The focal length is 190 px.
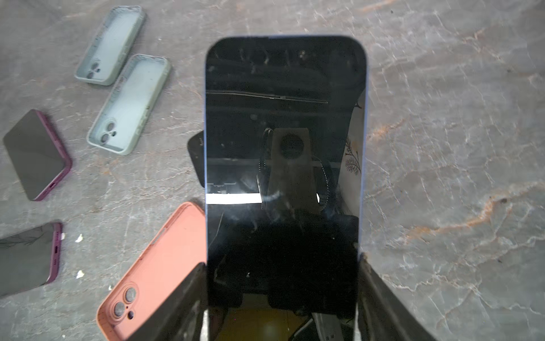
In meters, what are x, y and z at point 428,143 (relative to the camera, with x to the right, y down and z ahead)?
(0.154, -0.019, 0.200)

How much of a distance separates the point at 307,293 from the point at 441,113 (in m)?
0.224

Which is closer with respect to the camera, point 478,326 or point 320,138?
point 320,138

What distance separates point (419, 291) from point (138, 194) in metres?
0.325

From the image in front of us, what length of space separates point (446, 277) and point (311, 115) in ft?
0.634

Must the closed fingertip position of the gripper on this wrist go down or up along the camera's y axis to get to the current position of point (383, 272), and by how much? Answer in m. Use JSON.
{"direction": "down", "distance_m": 0.044}

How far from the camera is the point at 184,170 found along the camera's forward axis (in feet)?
0.809

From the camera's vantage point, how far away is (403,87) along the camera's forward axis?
221 mm

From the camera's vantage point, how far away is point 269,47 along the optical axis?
3.31 inches

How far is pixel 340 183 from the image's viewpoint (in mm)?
85

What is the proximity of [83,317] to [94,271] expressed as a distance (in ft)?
0.147

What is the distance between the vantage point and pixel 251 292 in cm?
8.9

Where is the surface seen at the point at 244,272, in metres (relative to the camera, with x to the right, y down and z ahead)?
(-0.016, 0.047, 0.089)

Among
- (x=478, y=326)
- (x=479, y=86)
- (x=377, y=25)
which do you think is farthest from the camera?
(x=377, y=25)

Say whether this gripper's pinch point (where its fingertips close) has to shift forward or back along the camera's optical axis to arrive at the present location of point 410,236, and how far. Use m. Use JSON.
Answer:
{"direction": "forward", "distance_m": 0.087}

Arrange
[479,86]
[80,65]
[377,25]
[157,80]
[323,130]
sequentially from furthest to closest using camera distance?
[80,65]
[157,80]
[377,25]
[479,86]
[323,130]

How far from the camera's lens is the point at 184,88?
283 millimetres

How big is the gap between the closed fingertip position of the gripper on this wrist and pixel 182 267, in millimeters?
170

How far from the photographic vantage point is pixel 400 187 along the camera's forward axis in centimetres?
19.4

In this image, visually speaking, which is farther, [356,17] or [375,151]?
[356,17]

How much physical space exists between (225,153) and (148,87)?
0.961ft

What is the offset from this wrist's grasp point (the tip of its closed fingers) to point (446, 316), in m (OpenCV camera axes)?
(0.141, 0.070, 0.067)

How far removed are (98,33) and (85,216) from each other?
309 mm

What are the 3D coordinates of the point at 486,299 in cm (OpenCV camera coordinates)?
(17.1, 10.7, 16.0)

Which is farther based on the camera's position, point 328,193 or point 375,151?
point 375,151

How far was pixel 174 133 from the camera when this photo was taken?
265mm

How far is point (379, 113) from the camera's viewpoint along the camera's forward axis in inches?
8.59
